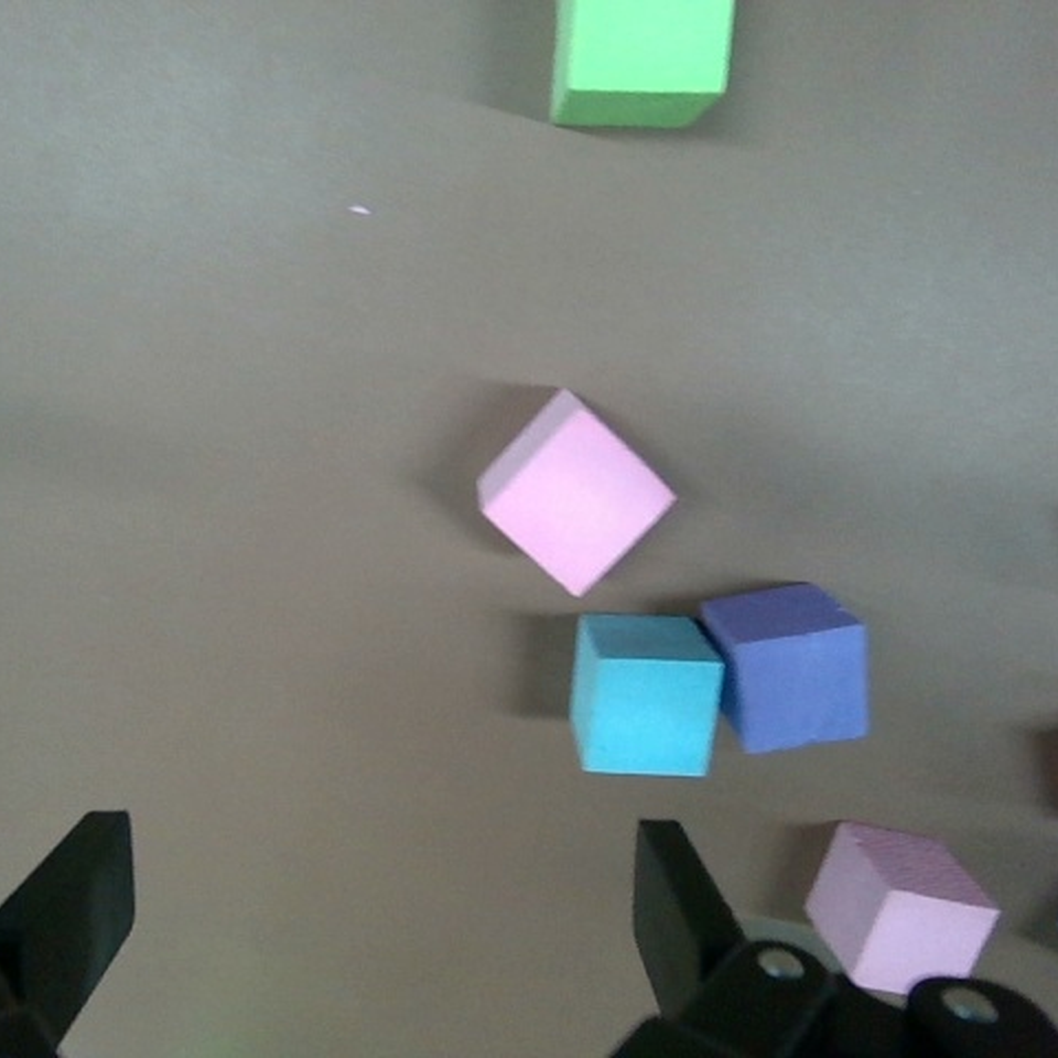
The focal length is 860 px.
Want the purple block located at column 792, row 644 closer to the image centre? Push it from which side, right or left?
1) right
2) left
1)
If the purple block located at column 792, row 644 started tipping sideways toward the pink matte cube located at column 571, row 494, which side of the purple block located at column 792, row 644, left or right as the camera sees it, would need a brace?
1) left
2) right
1)
